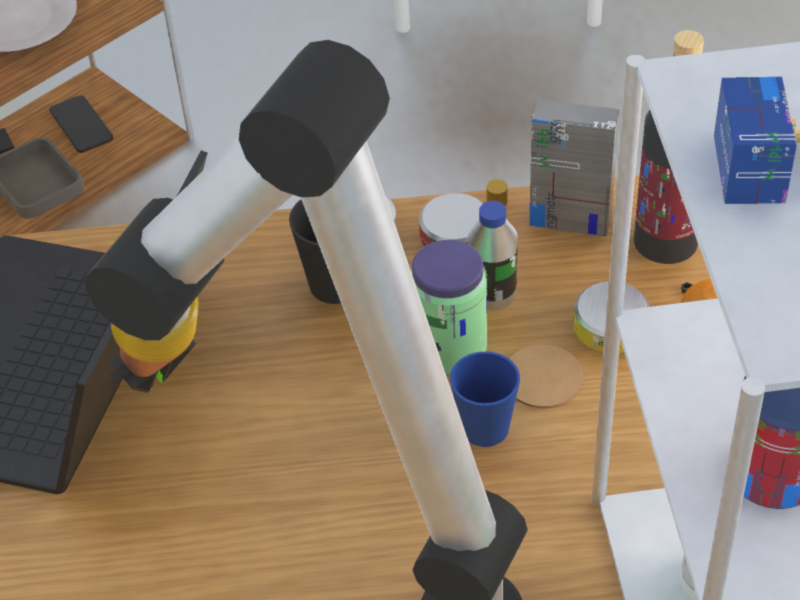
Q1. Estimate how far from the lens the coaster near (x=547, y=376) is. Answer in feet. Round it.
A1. 6 ft

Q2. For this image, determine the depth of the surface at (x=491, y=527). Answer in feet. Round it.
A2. 5 ft

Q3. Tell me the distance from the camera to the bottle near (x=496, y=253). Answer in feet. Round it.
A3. 6 ft

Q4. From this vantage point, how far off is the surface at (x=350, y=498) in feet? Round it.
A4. 5 ft

